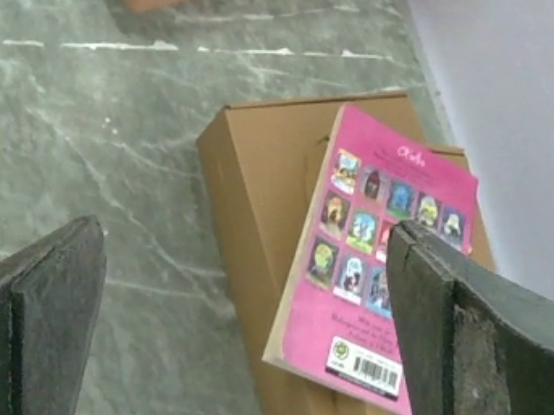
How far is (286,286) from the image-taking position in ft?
1.351

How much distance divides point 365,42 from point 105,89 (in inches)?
11.13

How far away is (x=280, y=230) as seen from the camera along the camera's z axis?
1.505 ft

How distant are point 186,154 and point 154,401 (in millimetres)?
191

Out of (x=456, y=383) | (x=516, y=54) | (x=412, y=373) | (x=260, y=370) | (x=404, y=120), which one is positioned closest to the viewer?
(x=456, y=383)

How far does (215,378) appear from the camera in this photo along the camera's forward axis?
0.468 metres

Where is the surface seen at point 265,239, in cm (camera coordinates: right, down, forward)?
(-0.8, 2.2, 45.2)

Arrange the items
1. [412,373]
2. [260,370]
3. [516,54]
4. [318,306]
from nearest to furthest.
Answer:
[412,373], [318,306], [260,370], [516,54]

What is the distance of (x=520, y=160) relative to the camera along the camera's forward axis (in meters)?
0.608

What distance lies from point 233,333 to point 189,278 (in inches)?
2.06

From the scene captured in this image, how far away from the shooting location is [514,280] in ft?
2.056

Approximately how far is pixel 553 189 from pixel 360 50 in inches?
9.01

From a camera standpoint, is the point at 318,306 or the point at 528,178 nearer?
the point at 318,306

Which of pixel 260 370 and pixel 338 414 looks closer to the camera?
pixel 338 414

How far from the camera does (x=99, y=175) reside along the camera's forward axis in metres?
0.481

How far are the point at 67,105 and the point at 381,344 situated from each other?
0.294 m

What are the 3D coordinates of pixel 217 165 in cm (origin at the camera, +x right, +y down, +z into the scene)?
(-4.7, -3.3, 49.6)

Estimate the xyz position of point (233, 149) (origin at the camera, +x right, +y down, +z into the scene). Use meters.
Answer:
(-0.032, -0.044, 0.470)

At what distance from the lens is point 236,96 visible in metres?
0.559

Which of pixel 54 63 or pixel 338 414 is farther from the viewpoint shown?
pixel 54 63

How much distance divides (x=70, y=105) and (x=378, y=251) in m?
0.260

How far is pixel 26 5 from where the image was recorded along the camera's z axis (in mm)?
501

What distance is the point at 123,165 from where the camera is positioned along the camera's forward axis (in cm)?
49.1
